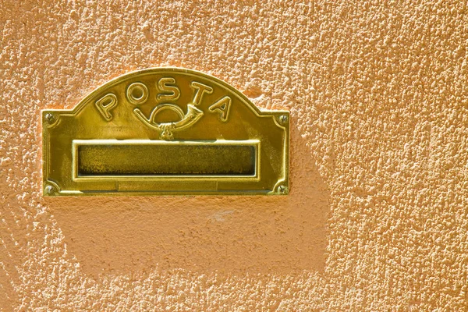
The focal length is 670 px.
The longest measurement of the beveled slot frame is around 22 centimetres.
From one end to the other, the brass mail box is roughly 29 centimetres.
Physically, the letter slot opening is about 22 centimetres in length.
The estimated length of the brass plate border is 29 centimetres.
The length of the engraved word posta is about 16 centimetres.
